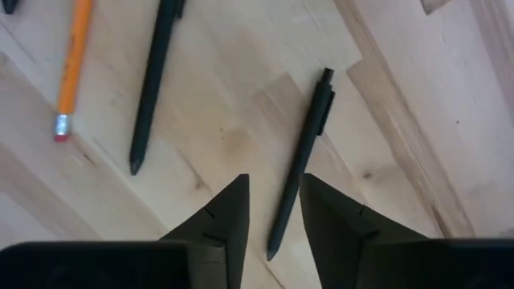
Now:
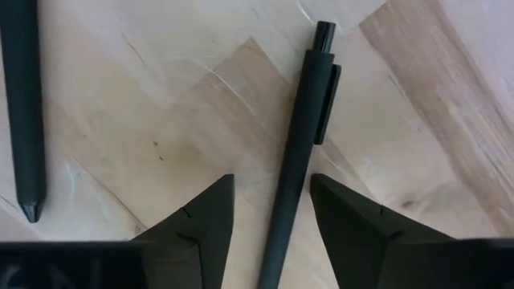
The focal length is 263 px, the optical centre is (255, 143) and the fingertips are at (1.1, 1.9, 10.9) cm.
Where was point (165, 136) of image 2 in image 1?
[228, 124]
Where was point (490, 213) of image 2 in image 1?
[412, 182]
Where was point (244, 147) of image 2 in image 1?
[275, 132]
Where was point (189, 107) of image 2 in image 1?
[246, 108]
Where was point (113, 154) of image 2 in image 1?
[194, 134]
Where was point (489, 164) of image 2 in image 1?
[411, 154]
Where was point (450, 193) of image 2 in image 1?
[391, 170]
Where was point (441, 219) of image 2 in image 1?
[386, 186]
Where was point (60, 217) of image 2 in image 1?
[151, 172]
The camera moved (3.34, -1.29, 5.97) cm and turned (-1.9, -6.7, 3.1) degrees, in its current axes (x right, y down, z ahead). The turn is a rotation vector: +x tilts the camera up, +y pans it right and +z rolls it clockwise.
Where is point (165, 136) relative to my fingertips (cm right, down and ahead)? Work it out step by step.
Same point in image 1: (228, 124)
Lens distortion: small
Corrected for the turn = (228, 124) rotated by (1.9, 6.7, -3.1) degrees = (258, 116)
Shift in x = 258 - 165 = 93 px
Pixels from centre = 258 - 255 = 3 px
Depth = (focal length * move right - pixels from centre * move ahead) / shift = (263 * 3.34 - 3 * 5.97) / 93 = (878.42 - 17.91) / 93 = 860.51 / 93 = 9.3 cm
Right of the camera = (x - centre x) * depth / focal length = (165 - 255) * 9.3 / 263 = -3.2 cm
Down from the camera = (y - centre y) * depth / focal length = (136 - 143) * 9.3 / 263 = -0.2 cm
From the fingertips = (right, down, depth) - fingertips = (-3.2, -0.2, 9.3) - (1.1, 1.9, 10.9) = (-4.3, -2.1, -1.6) cm
If I closed now, would that point be between the fingertips? no
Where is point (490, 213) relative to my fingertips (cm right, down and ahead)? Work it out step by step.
Same point in image 1: (412, 182)
Lens distortion: small
Corrected for the turn = (412, 182) rotated by (1.9, 6.7, -3.1) degrees = (458, 166)
Shift in y = 166 - 213 = -47 px
Pixels from centre = 166 - 143 = 23 px
Depth = (focal length * move down - pixels from centre * move ahead) / shift = (263 * (-1.29) - 23 * 5.97) / (-47) = (-339.27 - 137.31) / (-47) = -476.58 / (-47) = 10.1 cm
Right of the camera: about 9.2 cm
Down from the camera: about 2.7 cm
From the fingertips = (right, down, depth) - fingertips = (9.2, 2.7, 10.1) - (1.1, 1.9, 10.9) = (8.1, 0.8, -0.8) cm
If I closed now, would that point be between the fingertips? no
